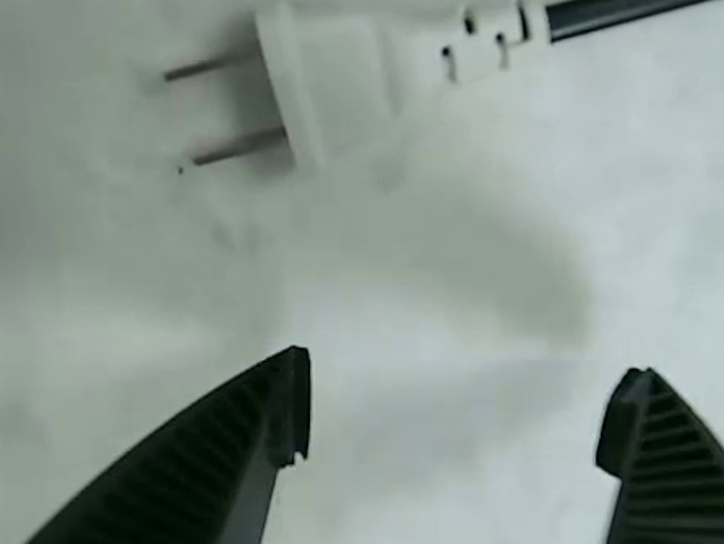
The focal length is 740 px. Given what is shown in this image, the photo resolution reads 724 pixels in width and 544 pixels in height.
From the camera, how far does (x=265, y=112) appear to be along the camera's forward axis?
119mm

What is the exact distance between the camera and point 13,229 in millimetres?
127

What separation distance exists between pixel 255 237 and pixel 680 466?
74 mm

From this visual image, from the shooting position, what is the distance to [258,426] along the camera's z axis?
0.11 metres

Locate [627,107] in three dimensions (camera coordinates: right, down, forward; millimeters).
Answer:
(42, -26, 119)

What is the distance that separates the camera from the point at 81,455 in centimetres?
14.6

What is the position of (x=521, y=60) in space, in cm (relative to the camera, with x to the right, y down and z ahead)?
(2.4, -3.2, 11.4)

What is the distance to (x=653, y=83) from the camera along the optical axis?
0.387ft

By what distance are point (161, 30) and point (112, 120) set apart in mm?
17

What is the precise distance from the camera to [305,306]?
0.436 feet

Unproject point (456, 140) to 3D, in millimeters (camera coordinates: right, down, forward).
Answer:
(15, -21, 121)

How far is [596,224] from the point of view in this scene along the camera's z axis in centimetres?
12.7

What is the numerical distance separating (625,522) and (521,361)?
0.05 metres

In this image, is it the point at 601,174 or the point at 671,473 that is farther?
the point at 601,174

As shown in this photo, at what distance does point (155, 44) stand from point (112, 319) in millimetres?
50

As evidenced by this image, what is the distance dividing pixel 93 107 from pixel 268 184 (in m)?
0.03

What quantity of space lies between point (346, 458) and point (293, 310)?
3.4 cm

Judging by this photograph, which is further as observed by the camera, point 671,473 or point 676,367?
point 676,367

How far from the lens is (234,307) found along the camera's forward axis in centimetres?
13.3

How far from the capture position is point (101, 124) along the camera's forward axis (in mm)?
120
